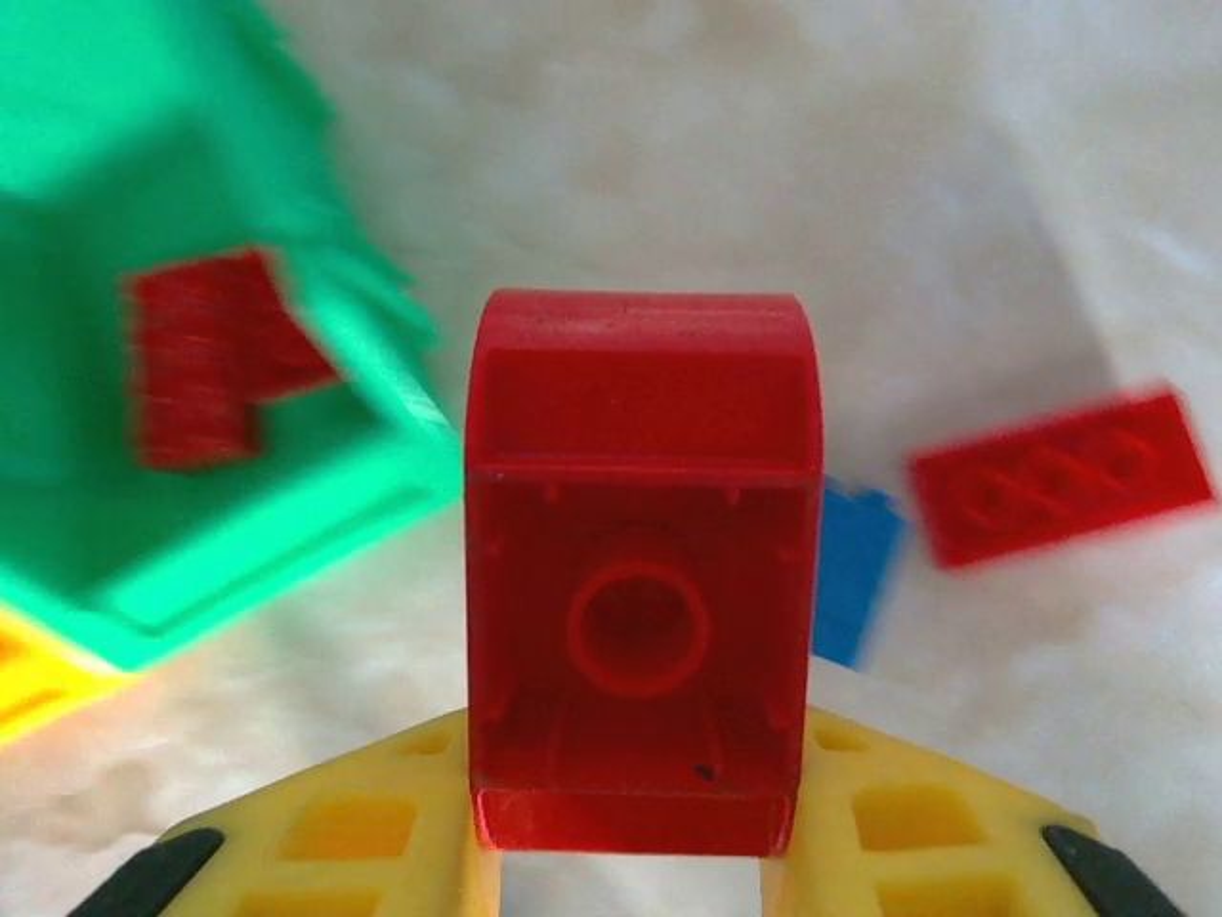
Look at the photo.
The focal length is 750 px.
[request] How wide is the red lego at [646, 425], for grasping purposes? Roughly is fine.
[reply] 3 cm.
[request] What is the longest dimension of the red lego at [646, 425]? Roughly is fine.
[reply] 5 cm.
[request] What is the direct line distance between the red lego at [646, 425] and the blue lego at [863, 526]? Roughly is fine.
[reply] 13 cm.
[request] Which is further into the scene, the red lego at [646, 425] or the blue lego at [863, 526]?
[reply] The blue lego.
